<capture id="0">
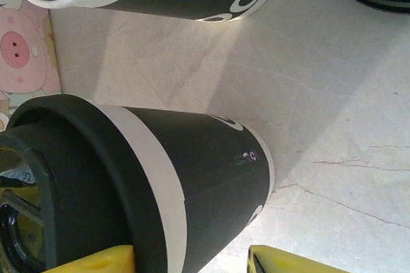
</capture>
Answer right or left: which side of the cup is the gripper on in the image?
Right.
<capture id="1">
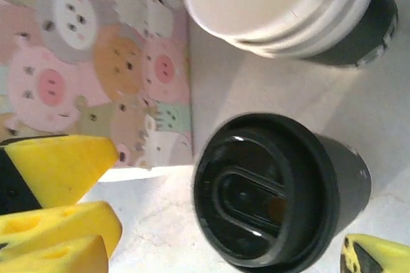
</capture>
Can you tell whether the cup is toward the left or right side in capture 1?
Right.
